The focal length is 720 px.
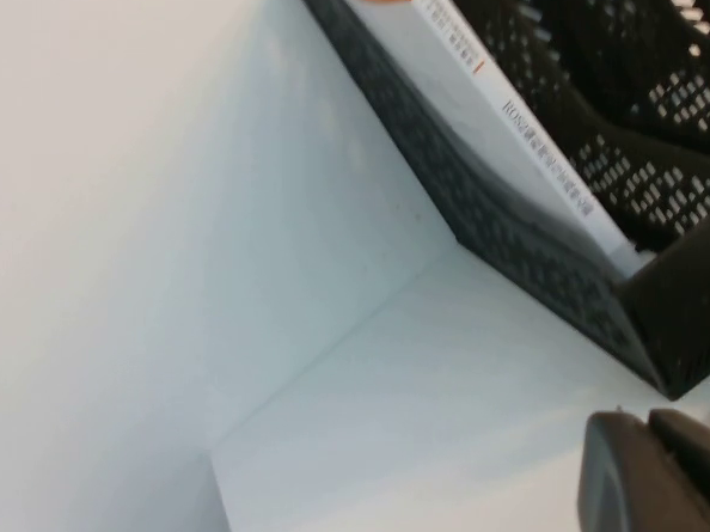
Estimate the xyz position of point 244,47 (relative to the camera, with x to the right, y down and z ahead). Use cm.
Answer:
(-7.5, -14.8, 49.2)

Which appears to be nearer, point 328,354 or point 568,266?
point 568,266

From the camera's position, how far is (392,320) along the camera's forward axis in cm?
58.7

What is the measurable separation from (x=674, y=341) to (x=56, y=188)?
38.8 cm

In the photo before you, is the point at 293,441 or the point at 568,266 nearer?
the point at 568,266

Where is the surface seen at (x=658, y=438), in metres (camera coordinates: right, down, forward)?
(0.041, 0.024, 0.099)

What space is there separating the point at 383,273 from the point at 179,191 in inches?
7.15

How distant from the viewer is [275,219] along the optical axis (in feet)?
1.787

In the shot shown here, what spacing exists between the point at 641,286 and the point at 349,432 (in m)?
0.241

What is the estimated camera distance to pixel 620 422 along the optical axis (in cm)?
10.4

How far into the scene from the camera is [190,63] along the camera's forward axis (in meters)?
0.482

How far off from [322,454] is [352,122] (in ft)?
0.810

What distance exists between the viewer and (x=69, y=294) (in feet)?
1.649

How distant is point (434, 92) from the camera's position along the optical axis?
0.395m

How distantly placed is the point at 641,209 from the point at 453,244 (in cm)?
17.1

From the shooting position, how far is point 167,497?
59.2 cm

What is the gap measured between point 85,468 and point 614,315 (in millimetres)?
404

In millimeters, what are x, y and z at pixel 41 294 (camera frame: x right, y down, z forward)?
(-214, 20, 495)

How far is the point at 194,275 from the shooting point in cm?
53.5

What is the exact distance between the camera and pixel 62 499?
556 millimetres
